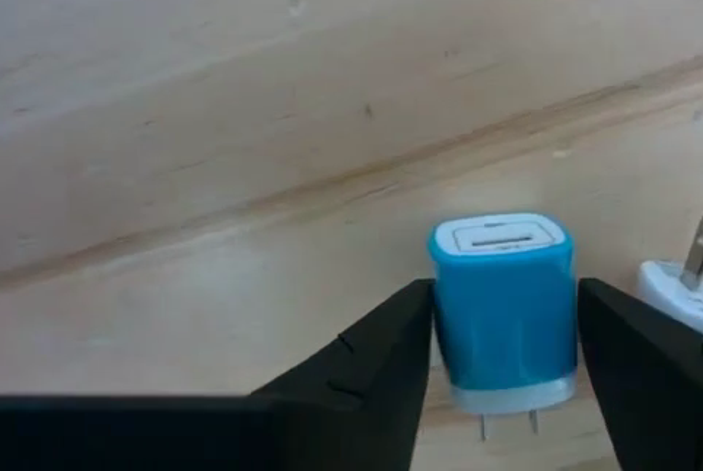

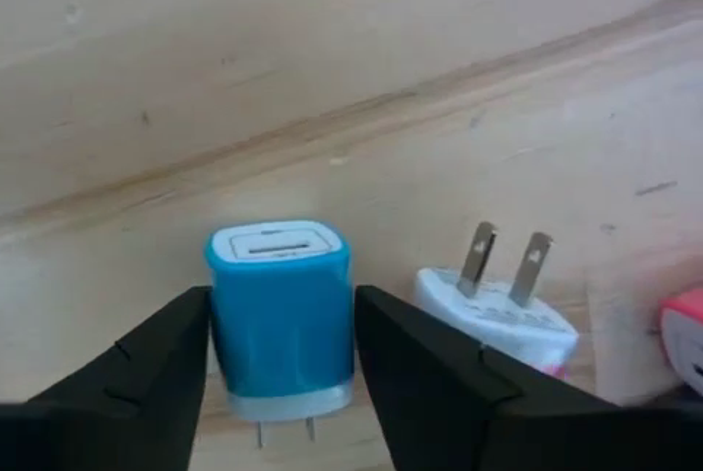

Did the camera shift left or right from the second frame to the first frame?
Left

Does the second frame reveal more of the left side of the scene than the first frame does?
No

